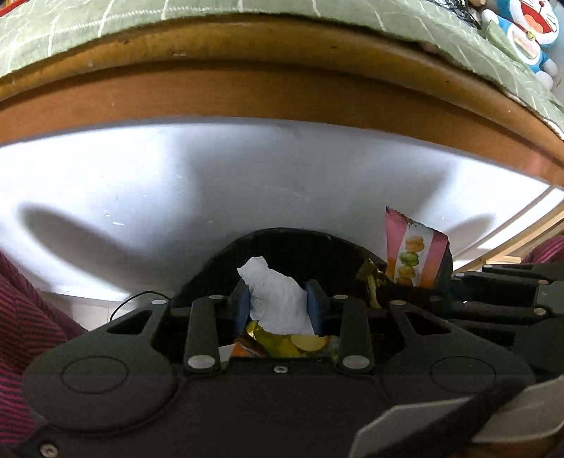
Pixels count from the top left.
- line length the crumpled white tissue near column 274, row 292 to the spot at column 182, row 105: 113mm.
- the crumpled white tissue near column 274, row 292 camera distance: 136mm.
- the dark bin near column 282, row 246 z distance from camera: 311mm.
- the spot at column 182, row 105 camera depth: 126mm.
- distance from the dark bin near column 282, row 246 to the spot at column 425, row 257: 193mm.
